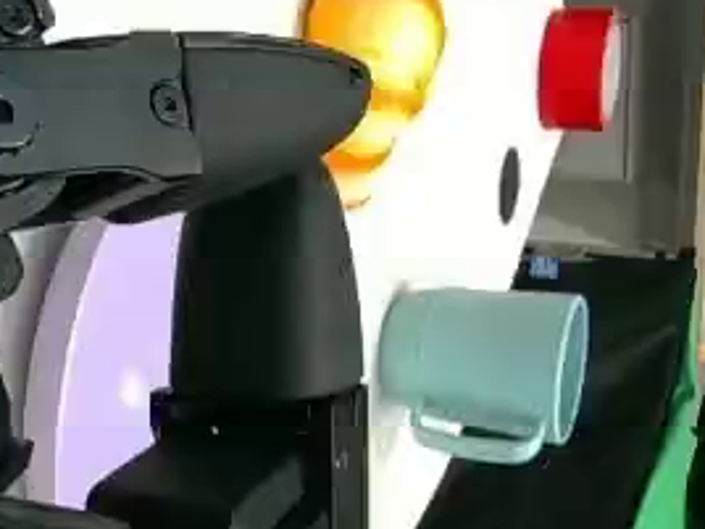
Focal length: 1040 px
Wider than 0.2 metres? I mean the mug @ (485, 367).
No.
